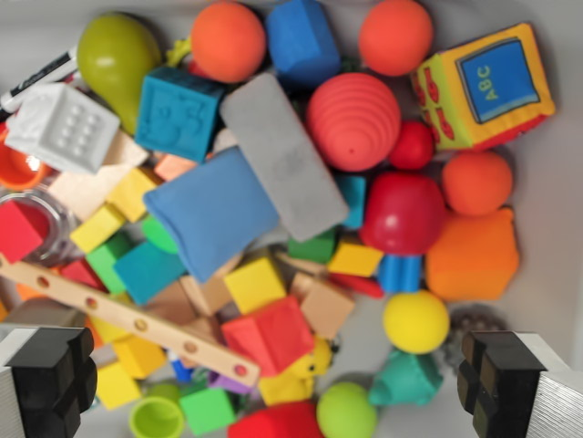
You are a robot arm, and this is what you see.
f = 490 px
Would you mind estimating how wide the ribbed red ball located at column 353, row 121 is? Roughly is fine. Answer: Around 68 mm, I'd say.
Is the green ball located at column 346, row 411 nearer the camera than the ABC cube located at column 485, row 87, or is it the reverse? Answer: The ABC cube is closer.
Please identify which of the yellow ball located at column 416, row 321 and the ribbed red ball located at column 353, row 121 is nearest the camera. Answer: Pretty sure it's the ribbed red ball.
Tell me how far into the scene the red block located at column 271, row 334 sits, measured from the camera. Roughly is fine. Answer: 404 mm from the camera.
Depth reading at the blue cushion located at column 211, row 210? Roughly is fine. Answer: About 373 mm from the camera.
